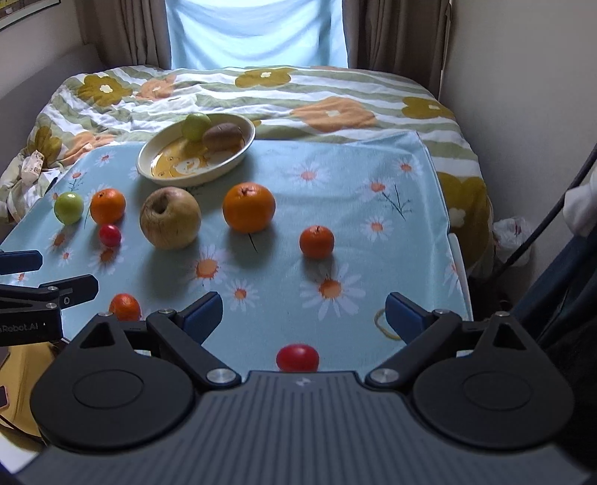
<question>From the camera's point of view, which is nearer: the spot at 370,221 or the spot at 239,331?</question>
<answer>The spot at 239,331 is the nearer one.</answer>
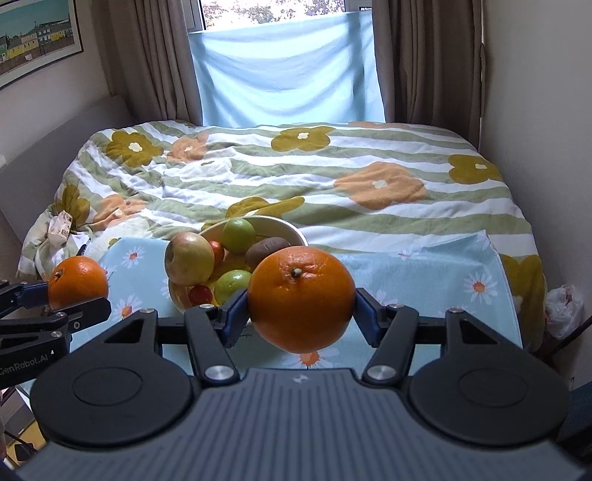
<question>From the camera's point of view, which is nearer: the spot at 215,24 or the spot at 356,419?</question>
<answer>The spot at 356,419 is the nearer one.</answer>
